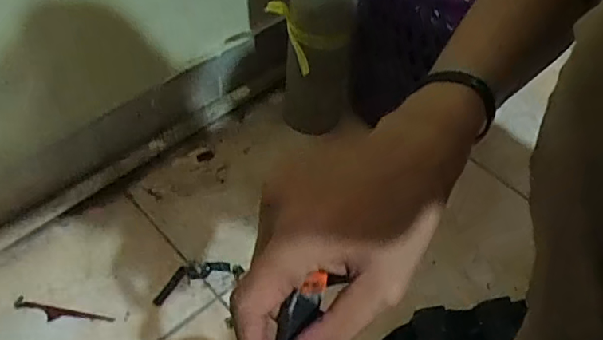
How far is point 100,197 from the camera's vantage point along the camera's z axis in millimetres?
664

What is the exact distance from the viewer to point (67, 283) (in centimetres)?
60.0

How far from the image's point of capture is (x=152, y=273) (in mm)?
613

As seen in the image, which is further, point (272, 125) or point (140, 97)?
point (272, 125)

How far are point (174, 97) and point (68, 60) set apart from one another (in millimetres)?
146

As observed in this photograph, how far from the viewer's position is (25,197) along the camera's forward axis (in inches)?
23.79

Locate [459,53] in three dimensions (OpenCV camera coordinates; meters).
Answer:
(0.106, -0.078, 0.357)

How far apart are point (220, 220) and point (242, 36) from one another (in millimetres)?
266

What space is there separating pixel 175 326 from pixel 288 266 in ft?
1.220

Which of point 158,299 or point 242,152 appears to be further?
point 242,152

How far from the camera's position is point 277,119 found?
0.816 metres

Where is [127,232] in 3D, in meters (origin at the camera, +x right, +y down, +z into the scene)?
(-0.211, 0.076, 0.645)

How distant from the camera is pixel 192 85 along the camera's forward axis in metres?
0.724

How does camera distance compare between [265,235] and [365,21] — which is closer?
[265,235]

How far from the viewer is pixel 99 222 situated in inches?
25.66

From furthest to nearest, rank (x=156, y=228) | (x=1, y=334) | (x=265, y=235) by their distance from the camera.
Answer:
(x=156, y=228) > (x=1, y=334) > (x=265, y=235)

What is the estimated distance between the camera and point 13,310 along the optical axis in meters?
0.576

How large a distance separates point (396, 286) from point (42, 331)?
45.0 centimetres

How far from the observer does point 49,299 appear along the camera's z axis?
0.588 meters

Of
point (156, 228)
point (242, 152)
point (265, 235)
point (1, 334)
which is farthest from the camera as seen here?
point (242, 152)

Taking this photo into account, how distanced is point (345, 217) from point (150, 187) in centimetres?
48.1

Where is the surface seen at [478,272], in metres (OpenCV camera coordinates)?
(0.215, 0.124, 0.647)

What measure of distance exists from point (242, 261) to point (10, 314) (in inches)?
9.96
